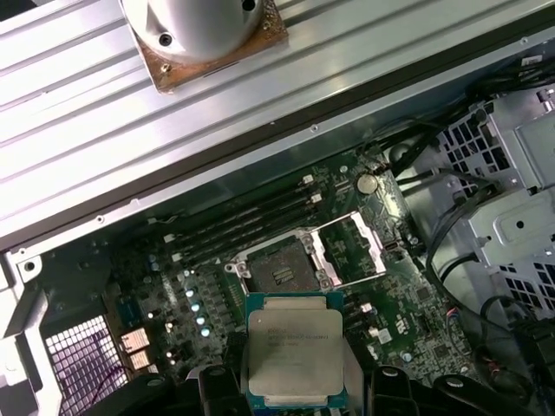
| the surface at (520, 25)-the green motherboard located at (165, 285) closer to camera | The surface at (520, 25) |
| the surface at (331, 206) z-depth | 13.7in |
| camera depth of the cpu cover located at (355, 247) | 13.6in |
